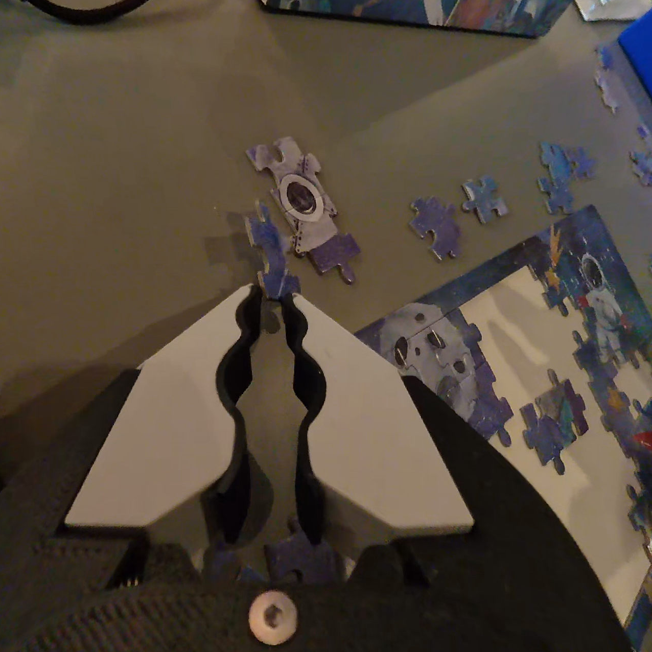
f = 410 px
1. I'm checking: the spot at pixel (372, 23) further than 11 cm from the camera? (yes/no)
yes
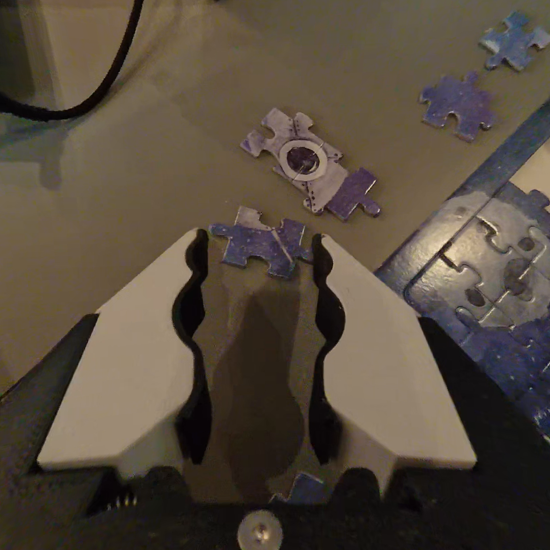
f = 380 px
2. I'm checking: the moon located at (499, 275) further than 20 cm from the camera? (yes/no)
no
